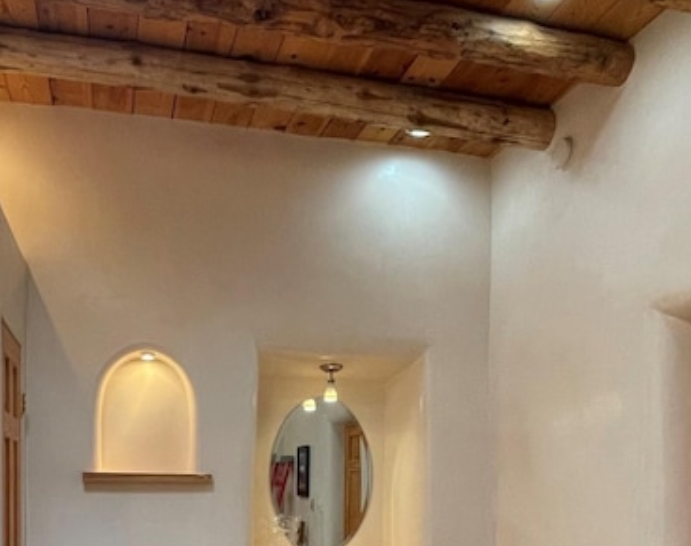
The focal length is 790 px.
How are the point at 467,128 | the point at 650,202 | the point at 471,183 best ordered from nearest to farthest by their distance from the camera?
1. the point at 650,202
2. the point at 467,128
3. the point at 471,183

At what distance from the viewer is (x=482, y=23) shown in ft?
9.37

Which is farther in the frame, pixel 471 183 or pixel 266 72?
pixel 471 183

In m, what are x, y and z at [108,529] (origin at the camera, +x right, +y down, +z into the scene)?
(-1.06, 1.15, 3.41)

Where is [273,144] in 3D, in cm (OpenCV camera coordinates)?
(-36, -63, 387)

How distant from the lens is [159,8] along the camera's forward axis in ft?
8.19

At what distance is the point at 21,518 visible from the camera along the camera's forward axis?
10.5 ft

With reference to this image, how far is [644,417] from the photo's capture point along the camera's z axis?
2.85 metres

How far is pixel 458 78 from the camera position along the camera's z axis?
3405 mm

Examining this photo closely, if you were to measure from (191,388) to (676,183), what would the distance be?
218 centimetres

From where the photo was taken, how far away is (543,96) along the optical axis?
3576 millimetres

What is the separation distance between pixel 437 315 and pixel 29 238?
6.62 ft

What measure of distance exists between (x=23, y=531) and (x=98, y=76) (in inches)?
76.5

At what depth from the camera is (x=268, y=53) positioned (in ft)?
10.4

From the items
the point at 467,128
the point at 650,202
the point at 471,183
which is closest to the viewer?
the point at 650,202

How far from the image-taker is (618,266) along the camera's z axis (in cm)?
307

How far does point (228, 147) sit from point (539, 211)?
1.48 m

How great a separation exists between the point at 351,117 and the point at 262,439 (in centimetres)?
187

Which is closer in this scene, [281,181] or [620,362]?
[620,362]

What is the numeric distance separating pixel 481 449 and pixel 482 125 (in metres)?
1.60

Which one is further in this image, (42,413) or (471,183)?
(471,183)

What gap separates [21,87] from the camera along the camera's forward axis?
11.0 ft

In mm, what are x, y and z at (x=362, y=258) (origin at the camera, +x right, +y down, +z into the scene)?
(78, -69, 3947)
